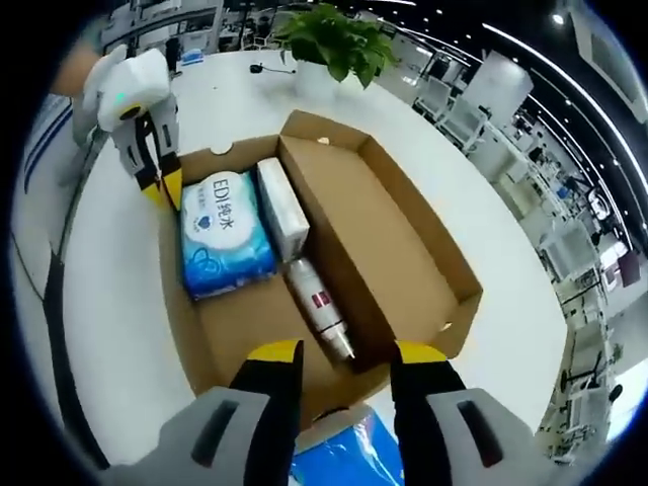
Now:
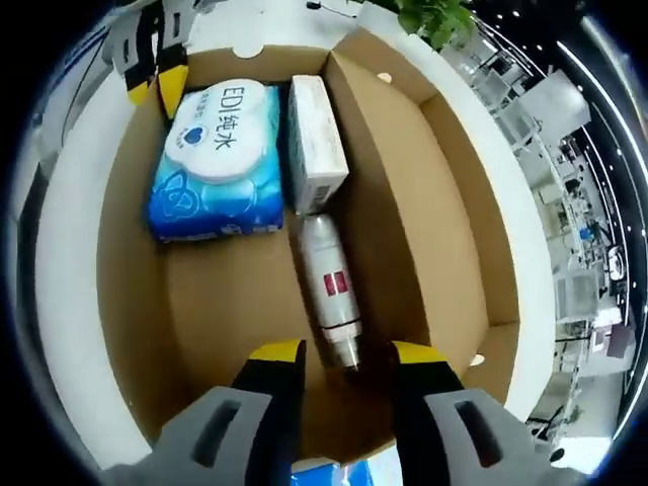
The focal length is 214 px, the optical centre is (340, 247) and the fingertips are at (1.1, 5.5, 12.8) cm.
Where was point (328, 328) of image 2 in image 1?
[323, 330]
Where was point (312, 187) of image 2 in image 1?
[289, 242]
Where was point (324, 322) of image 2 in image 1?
[319, 327]
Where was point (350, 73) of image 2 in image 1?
[295, 151]
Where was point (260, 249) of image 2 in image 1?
[265, 290]
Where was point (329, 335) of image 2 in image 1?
[325, 335]
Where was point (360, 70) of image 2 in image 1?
[303, 142]
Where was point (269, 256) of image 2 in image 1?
[272, 293]
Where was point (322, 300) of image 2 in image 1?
[314, 312]
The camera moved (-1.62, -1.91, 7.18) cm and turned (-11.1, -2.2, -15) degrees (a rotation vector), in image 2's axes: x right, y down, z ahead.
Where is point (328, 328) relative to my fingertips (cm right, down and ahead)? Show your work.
In image 1: (323, 330)
Lens distortion: small
With the camera's turn undone = (323, 330) rotated by (11.1, 2.2, 15) degrees = (317, 280)
Shift in y = 280 - 328 = -48 px
Pixels from centre = 280 - 247 = 33 px
Depth = (focal length * move down - pixels from centre * move ahead) / shift = (214 * (-1.91) - 33 * 7.18) / (-48) = (-408.74 - 236.94) / (-48) = -645.68 / (-48) = 13.5 cm
Right of the camera: about -0.8 cm
Down from the camera: about 5.4 cm
From the fingertips = (right, down, depth) - fingertips = (-0.8, 5.4, 13.5) - (1.1, 5.5, 12.8) = (-1.9, -0.1, 0.7) cm
Between the fingers? maybe
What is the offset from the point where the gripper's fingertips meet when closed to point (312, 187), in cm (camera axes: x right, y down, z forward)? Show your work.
In image 1: (289, 242)
Lens distortion: small
With the camera's turn undone = (289, 242) rotated by (11.1, 2.2, 15) degrees = (305, 188)
Shift in x = 305 - 312 = -7 px, too small to triangulate
Depth: about 13.6 cm
Right of the camera = (x - centre x) * depth / focal length = (312 - 340) * 13.6 / 214 = -1.8 cm
Down from the camera = (y - centre y) * depth / focal length = (187 - 247) * 13.6 / 214 = -3.8 cm
From the fingertips = (right, down, depth) - fingertips = (-1.8, -3.8, 13.6) - (1.1, 5.5, 12.8) = (-2.9, -9.3, 0.8) cm
Between the fingers? no
